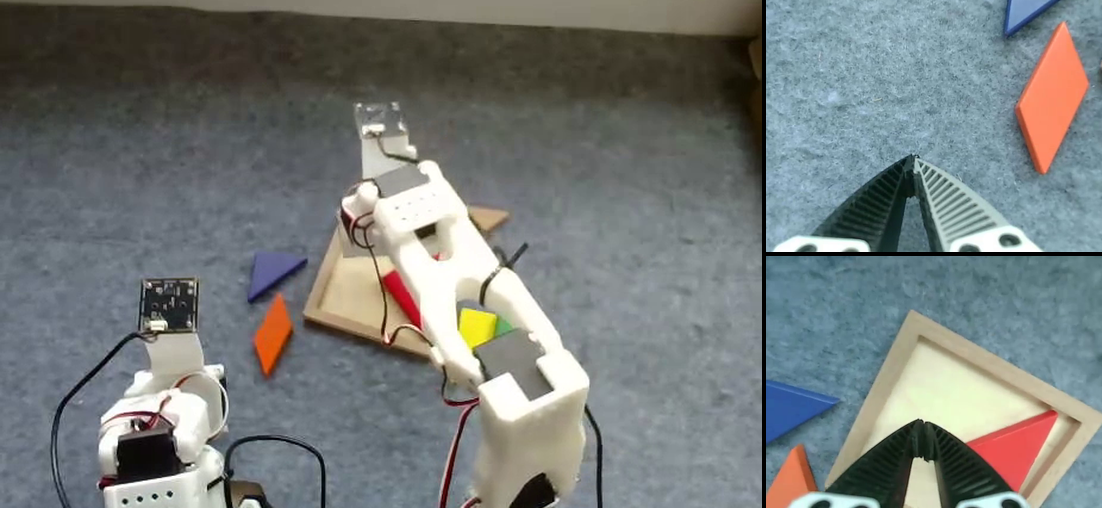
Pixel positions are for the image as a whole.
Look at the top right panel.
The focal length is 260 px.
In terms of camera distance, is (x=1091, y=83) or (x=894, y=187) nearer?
(x=894, y=187)

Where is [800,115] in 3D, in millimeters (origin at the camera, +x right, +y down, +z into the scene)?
(-71, -6, 138)

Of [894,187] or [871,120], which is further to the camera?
[871,120]

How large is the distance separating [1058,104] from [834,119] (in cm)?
11.3

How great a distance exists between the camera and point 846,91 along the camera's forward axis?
13.8 centimetres

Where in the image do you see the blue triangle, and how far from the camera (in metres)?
(1032, 2), 0.129 metres

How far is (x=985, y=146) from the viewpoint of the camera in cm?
13.3

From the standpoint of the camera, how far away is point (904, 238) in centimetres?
13.0

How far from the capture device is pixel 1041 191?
13.0cm

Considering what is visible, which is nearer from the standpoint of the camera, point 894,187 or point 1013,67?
point 894,187

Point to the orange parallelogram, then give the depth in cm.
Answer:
[1052, 96], 12.5 cm

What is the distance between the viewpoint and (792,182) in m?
0.14

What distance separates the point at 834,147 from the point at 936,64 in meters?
0.07

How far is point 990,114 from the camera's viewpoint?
135 millimetres

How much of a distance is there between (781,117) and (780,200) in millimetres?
43

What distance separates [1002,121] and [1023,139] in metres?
0.01

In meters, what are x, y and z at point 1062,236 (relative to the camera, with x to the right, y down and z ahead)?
(0.063, 0.054, 0.128)

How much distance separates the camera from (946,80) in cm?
13.7

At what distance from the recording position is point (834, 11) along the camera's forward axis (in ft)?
0.47
